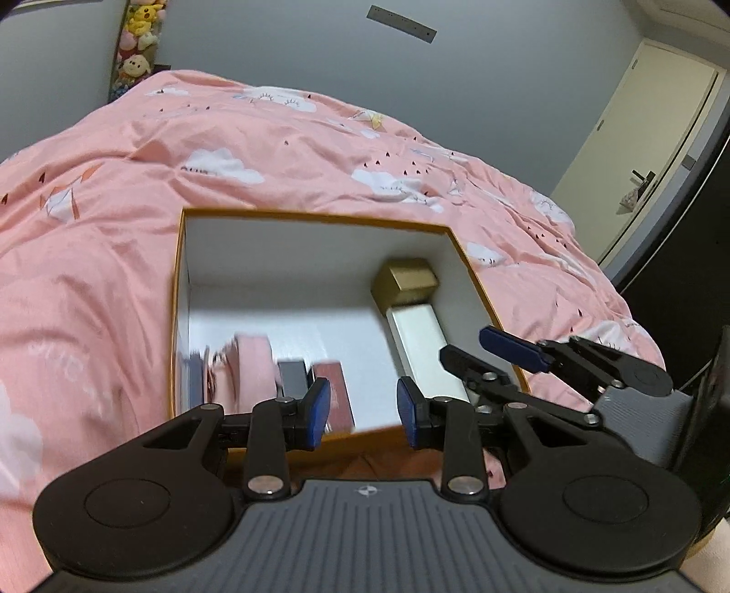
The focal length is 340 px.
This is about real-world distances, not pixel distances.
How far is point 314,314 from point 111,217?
279 mm

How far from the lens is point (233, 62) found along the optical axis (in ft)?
5.034

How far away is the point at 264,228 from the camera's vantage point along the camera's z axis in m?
0.320

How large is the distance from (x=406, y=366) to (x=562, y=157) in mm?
2664

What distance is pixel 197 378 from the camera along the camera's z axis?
20.7 cm

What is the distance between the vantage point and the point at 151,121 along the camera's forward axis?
1.393 feet

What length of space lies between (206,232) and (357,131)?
70.9cm

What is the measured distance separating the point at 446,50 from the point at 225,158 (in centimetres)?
190.4

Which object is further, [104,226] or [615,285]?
[615,285]

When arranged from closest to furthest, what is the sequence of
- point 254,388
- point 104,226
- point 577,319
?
point 254,388
point 104,226
point 577,319

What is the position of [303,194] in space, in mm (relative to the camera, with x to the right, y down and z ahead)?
(-101, -174, 514)

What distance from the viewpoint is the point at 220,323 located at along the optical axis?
34.2 cm

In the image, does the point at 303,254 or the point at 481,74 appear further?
the point at 481,74

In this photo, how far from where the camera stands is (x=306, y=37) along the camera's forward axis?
150.5 cm

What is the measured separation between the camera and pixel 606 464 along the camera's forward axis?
5.6 centimetres

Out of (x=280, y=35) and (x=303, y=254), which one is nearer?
(x=303, y=254)

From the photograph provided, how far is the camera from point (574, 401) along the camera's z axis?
1.011 ft

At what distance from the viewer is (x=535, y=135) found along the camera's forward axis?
2.066m

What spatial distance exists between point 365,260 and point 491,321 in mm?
163

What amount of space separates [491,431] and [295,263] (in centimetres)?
31.7

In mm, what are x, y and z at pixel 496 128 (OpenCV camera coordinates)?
(908, -1229, 2034)

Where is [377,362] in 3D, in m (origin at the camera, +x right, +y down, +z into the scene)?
(0.011, 0.066, 0.379)

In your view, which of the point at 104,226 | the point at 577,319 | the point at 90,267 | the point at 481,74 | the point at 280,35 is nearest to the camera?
the point at 90,267
